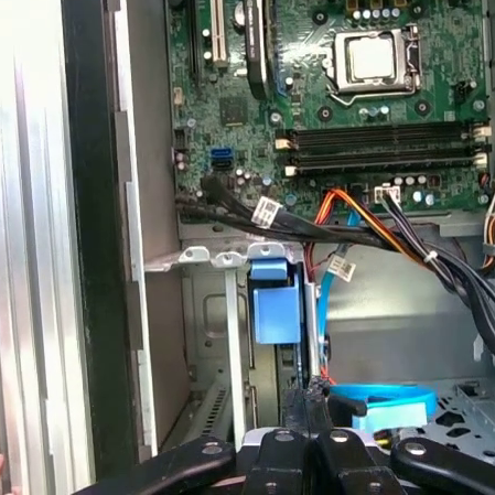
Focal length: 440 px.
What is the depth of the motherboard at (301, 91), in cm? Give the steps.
True size: about 24.8 cm
Opposite edges: (172, 91), (486, 91)
Size in the image = 486 - 172 = 314 px
Depth = focal length * true size / size in the image = 440 * 24.8 / 314 = 34.8 cm
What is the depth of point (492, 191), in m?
0.34
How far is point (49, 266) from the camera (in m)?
0.38
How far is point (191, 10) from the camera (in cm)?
33.8
